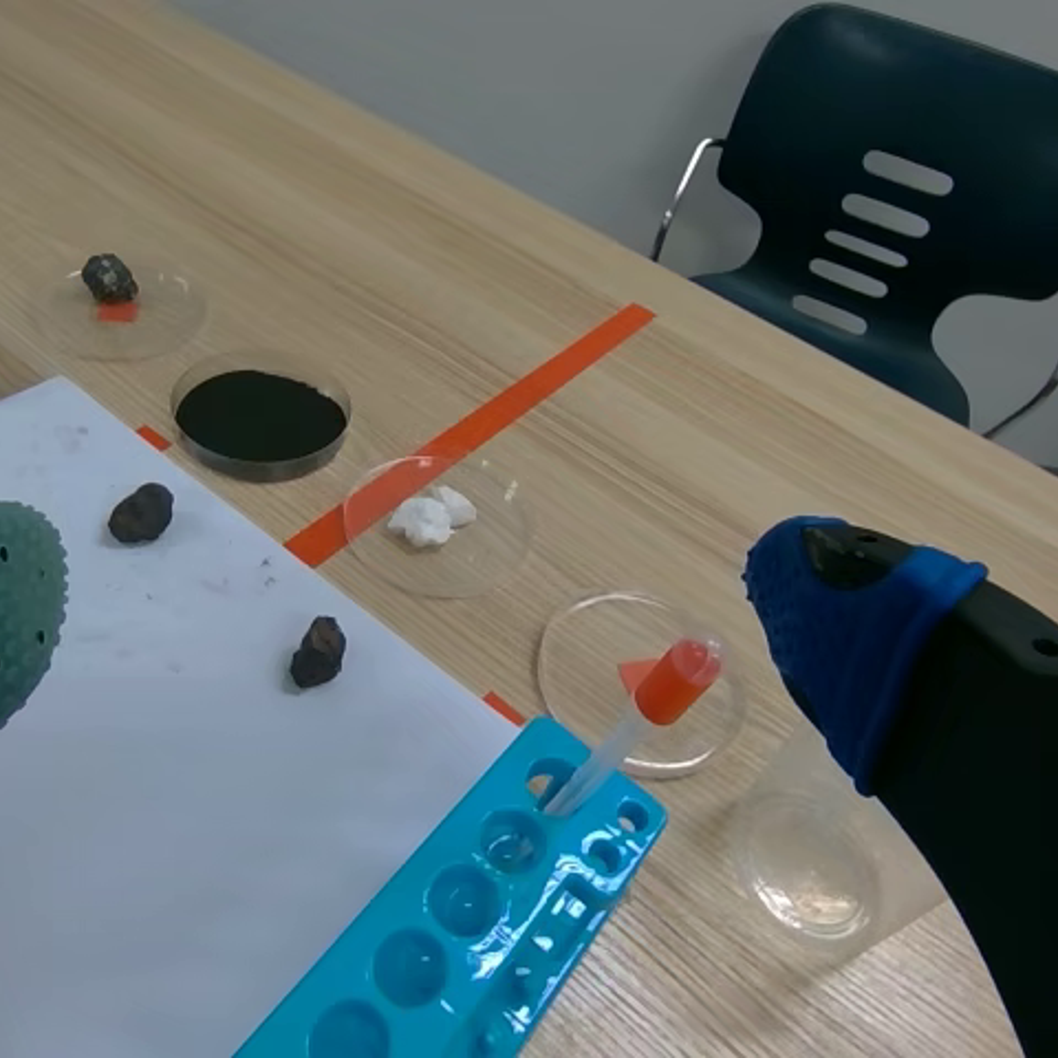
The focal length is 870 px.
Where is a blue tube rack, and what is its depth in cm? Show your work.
Pixel: (455, 959)
Edge pixels: (390, 879), (540, 1013)
Span in the image = √((540 − 390)² + (1013 − 879)²) = 201 px
Real span ≈ 5.4 cm
Depth = focal length × real span / span in the image = 870 × 5.4 / 201 = 23.4 cm
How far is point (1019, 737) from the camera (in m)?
0.07
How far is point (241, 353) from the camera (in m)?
0.48
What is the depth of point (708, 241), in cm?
127.5
